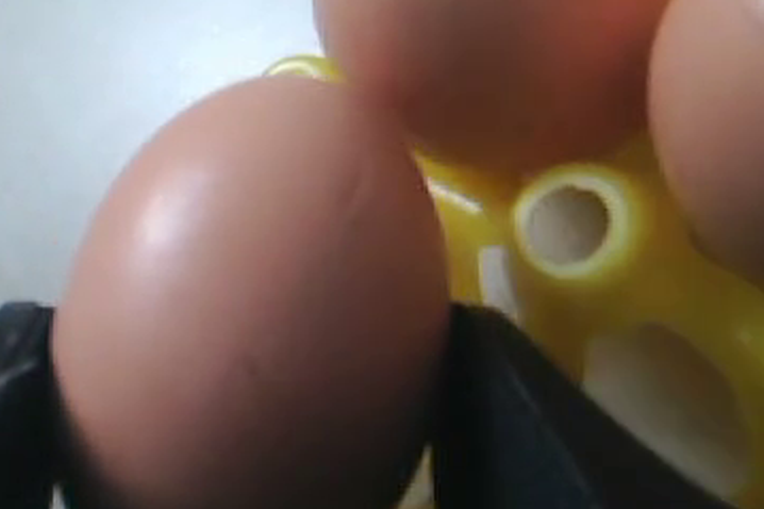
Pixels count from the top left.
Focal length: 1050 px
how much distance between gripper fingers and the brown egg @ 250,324 around 29 mm
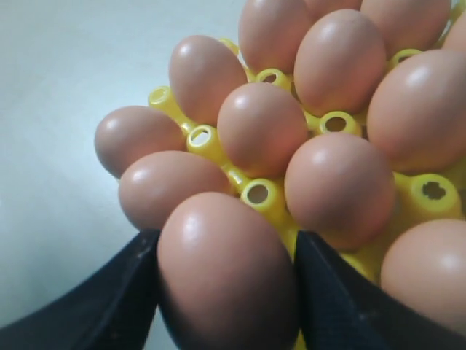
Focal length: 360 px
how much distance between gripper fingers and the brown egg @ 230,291 around 31 mm
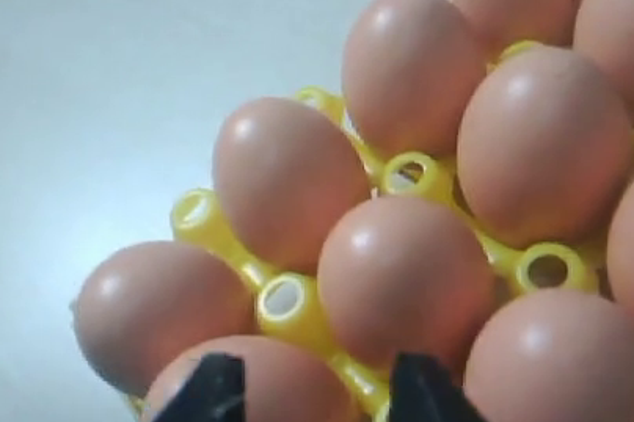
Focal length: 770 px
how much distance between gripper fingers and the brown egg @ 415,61 around 117 mm
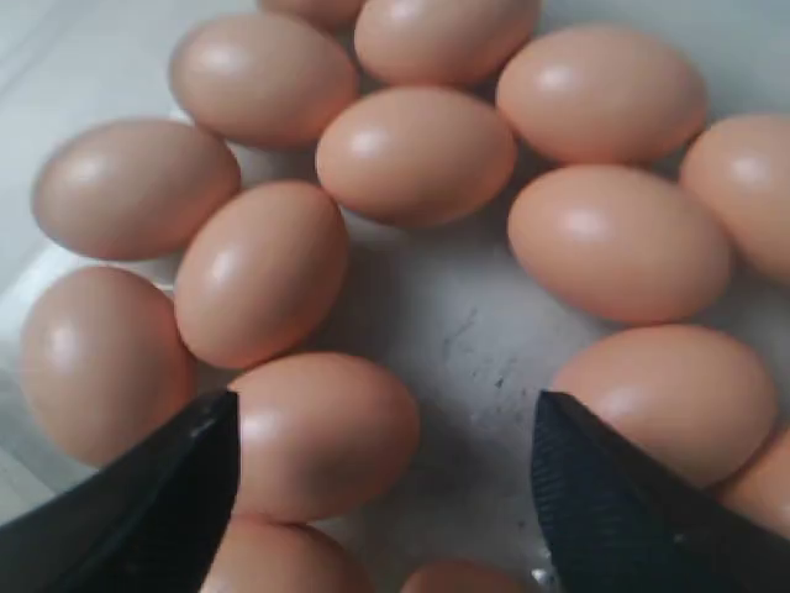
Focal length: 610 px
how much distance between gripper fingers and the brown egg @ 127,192 around 97 mm
